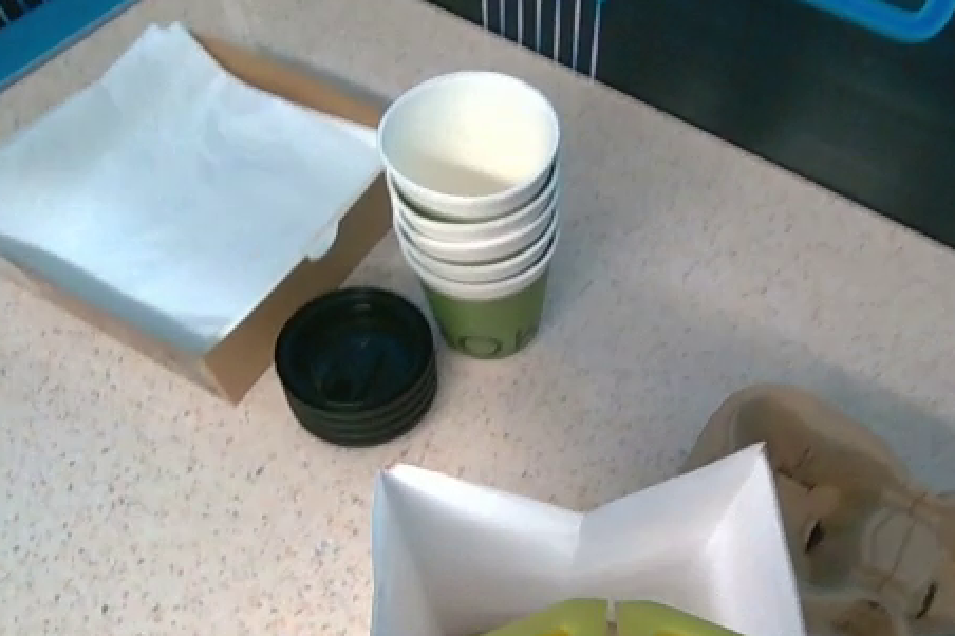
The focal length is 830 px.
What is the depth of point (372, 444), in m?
0.487
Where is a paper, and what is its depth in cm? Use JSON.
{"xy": [167, 193], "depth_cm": 56.7}
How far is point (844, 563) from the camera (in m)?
0.397
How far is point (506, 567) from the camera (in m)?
0.239
